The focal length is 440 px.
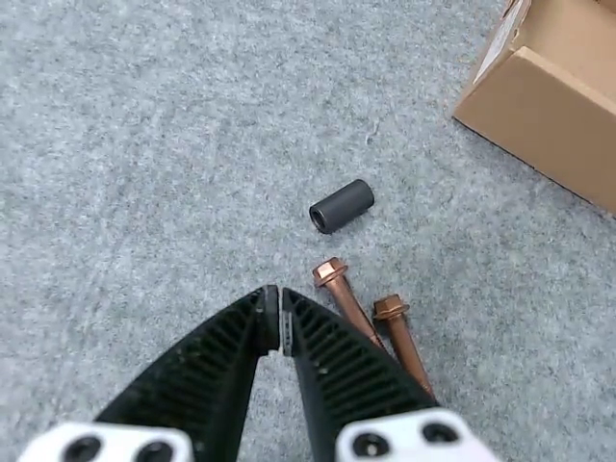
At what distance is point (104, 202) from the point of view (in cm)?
23.2

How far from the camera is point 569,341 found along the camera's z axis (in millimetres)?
245

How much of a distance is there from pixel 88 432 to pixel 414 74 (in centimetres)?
27.1

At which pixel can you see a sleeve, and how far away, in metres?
(341, 205), 0.233 metres

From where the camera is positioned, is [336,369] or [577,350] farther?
[577,350]

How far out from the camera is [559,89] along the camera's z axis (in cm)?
22.8

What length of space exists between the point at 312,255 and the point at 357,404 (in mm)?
157

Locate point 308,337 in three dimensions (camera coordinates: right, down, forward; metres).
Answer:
(0.003, 0.028, 0.109)

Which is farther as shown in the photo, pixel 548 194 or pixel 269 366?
pixel 548 194

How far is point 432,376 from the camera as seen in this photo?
22.9 centimetres

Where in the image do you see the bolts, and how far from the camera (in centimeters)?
(347, 299), 21.6 centimeters

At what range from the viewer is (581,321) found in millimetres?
250

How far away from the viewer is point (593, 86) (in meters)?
0.31

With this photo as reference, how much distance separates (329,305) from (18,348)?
151mm

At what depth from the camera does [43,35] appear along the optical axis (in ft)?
0.87

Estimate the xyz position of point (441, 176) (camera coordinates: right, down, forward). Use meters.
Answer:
(0.088, -0.030, 0.267)

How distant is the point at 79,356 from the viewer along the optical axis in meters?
0.21

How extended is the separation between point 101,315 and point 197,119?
0.12 metres

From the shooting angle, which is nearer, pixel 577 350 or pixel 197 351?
pixel 197 351
